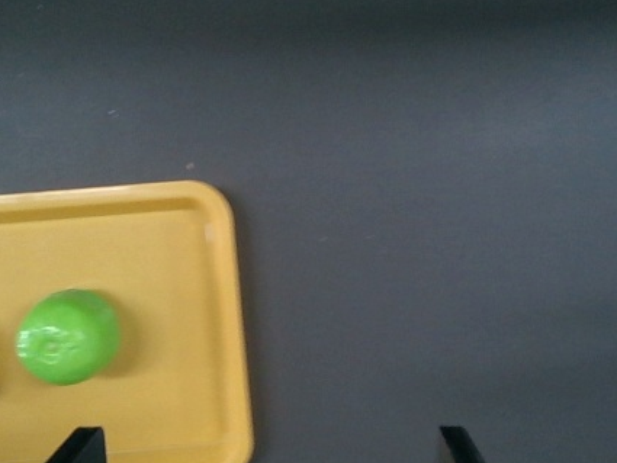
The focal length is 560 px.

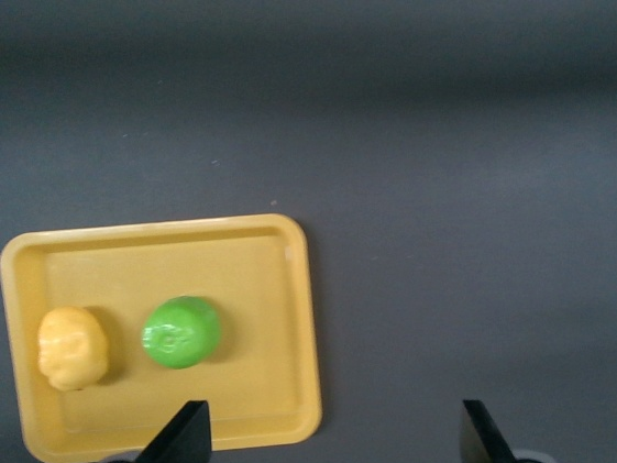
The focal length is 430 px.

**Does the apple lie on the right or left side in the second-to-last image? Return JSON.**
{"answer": "left"}

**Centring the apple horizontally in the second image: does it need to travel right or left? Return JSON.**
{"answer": "right"}

